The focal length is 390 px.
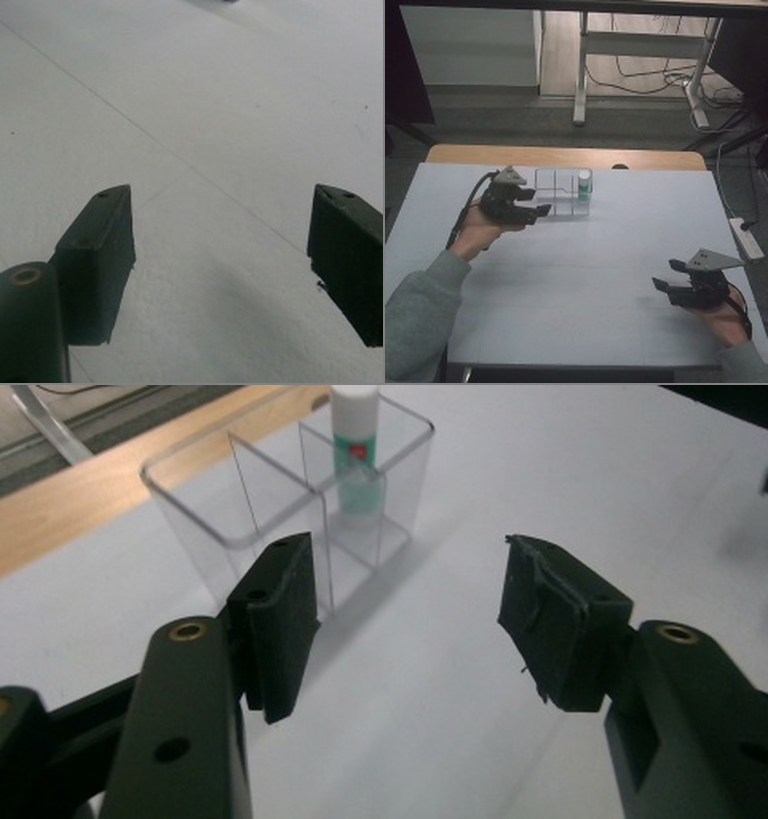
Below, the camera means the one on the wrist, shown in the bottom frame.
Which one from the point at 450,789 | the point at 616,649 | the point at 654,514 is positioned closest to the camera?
the point at 616,649

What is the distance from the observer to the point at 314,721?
0.204m

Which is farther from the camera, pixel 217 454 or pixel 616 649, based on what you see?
pixel 217 454

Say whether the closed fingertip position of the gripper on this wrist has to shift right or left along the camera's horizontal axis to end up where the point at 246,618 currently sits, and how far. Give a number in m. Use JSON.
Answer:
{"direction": "left", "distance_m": 0.033}

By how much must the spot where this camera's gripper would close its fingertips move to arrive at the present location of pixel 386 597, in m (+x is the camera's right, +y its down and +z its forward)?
(-0.003, 0.002, 0.140)

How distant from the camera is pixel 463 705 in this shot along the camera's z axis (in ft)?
0.699

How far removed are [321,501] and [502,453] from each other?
0.231 m

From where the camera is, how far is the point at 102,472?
0.318 m

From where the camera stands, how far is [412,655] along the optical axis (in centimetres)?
22.7

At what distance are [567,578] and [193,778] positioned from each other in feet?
0.261

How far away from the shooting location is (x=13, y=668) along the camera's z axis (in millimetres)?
209

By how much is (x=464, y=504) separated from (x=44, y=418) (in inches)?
60.30

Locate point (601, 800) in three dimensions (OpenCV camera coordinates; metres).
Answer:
(0.107, 0.098, 0.192)

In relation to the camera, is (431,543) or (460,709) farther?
(431,543)

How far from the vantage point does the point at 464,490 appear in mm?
304

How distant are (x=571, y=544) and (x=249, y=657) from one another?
261mm

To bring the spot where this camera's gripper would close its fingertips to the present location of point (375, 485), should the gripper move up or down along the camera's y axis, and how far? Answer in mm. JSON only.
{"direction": "up", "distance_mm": 52}

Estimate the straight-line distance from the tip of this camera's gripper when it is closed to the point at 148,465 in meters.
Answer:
0.119

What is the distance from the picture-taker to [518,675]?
0.224m

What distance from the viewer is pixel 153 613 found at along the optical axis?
9.11 inches

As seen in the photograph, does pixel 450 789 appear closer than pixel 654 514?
Yes

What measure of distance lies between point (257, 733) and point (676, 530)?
0.326 meters

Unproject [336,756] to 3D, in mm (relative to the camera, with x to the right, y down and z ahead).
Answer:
(-24, 77, 196)

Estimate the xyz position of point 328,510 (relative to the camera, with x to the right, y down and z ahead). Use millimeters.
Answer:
(-24, -40, 170)

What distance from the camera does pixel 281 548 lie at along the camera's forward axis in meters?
0.104

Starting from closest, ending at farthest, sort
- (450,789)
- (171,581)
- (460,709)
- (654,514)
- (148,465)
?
(148,465), (450,789), (460,709), (171,581), (654,514)

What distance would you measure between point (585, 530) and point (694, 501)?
0.360ft
